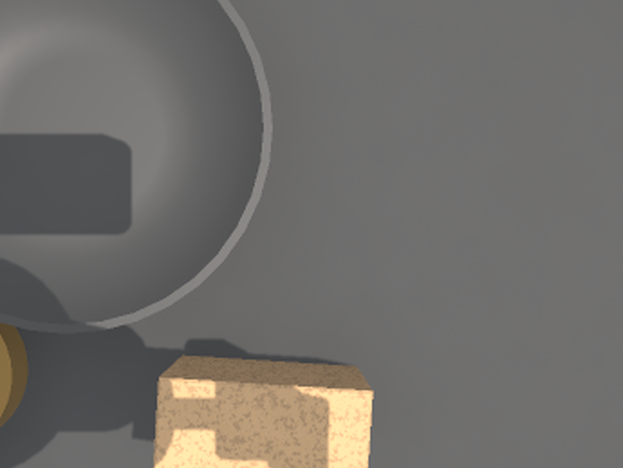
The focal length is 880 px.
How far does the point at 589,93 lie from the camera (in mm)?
327

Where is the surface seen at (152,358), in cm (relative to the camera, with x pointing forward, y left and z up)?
(31.9, 5.8, -4.6)

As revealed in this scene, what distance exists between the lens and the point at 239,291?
321 mm

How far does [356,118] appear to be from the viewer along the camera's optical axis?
324mm

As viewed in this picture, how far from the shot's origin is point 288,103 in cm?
32.3

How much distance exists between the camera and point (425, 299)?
32.3 cm

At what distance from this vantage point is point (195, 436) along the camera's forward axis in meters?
0.259

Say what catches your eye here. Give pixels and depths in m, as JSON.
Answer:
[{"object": "bowl", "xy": [65, 127], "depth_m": 0.317}, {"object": "box", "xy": [262, 429], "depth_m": 0.259}]

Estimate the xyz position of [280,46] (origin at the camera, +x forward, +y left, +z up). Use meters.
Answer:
(0.324, 0.011, 0.068)

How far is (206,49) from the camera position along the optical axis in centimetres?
30.9

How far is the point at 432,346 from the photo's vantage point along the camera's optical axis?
32.2 centimetres
